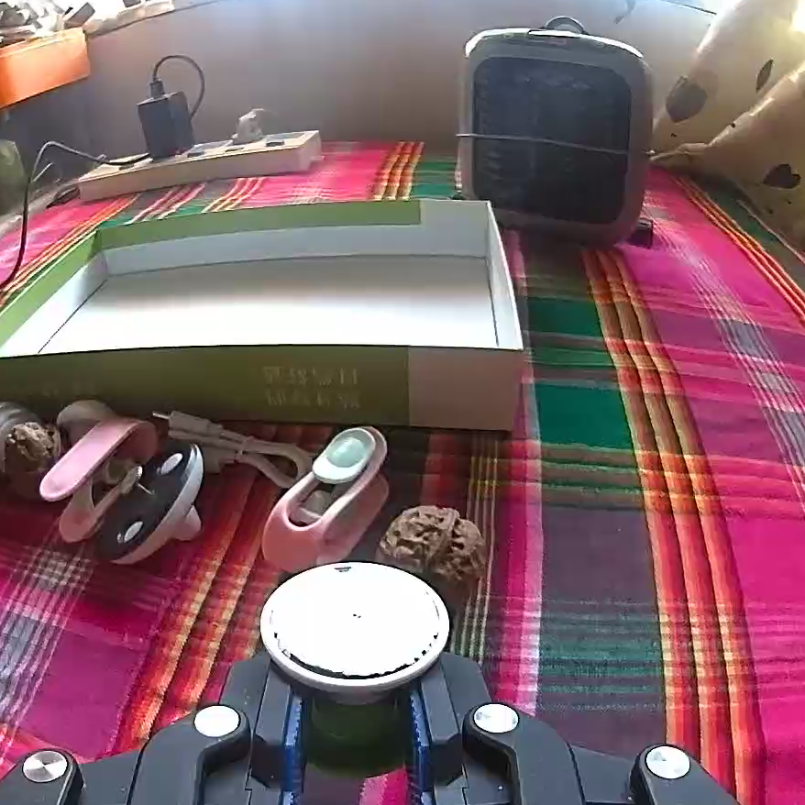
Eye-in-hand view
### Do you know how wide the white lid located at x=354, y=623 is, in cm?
About 3.3 cm.

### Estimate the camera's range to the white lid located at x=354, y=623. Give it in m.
The depth is 0.096 m.

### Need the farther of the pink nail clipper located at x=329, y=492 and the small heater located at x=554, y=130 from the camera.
The small heater is the more distant one.

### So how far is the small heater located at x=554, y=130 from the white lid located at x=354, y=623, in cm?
That's roughly 30.2 cm.

